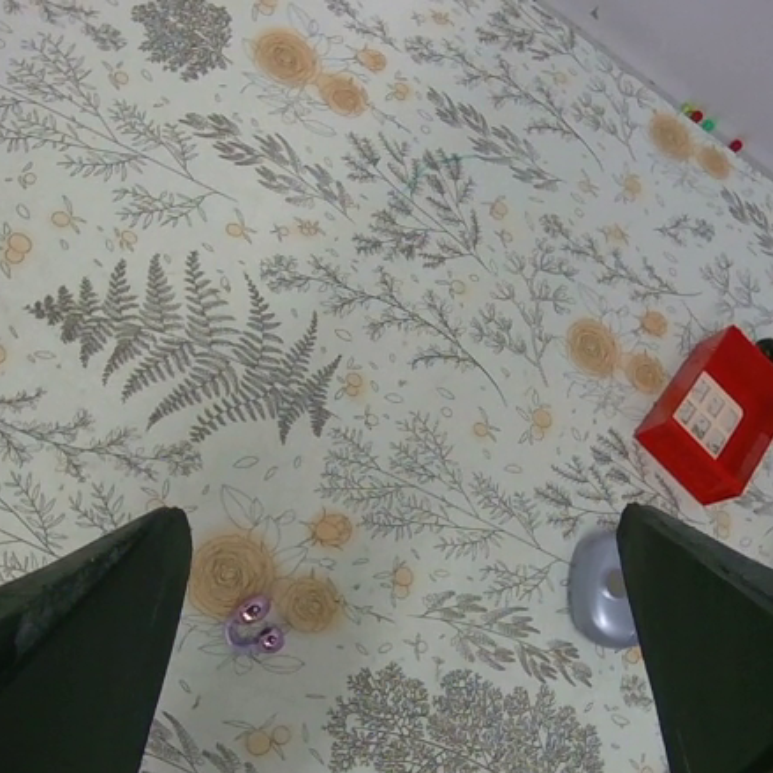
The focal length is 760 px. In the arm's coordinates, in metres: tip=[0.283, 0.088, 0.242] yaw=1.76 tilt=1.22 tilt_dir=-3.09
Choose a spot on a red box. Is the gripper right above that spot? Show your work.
Red box: at (708, 430)
Spot straight below the gripper: (238, 618)
Gap right in the image ≈ 0.296 m
Gap up in the image ≈ 0.128 m
Image right, in the arm's axes = (cos(yaw), sin(yaw)) = (cos(1.76), sin(1.76)) = (-0.188, 0.982)
Image up, in the arm's axes = (-sin(yaw), cos(yaw)) = (-0.982, -0.188)
Move = gap right · image right + gap up · image up = 0.296 · (-0.188, 0.982) + 0.128 · (-0.982, -0.188) = (-0.181, 0.267) m
Goal = tip + move = (0.283, 0.088) + (-0.181, 0.267) = (0.102, 0.355) m
Length of the move = √((-0.181)² + 0.267²) = 0.323 m
Lined up (within 0.02 m)? 0.323 ≥ 0.02, so no
